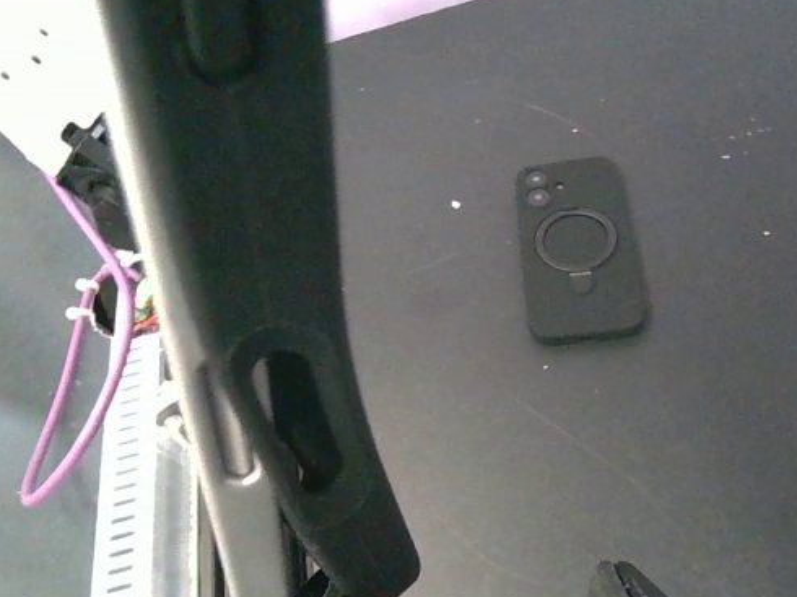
In the real world, how wide is the phone @ (579, 241)? Use mm. Number only. 81
Find the distance between the phone @ (579, 241) and the camera. Use mm. Number only. 434
